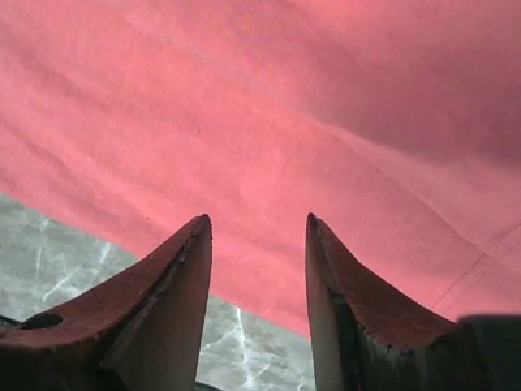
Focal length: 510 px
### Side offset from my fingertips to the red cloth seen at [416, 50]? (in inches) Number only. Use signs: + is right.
2.2

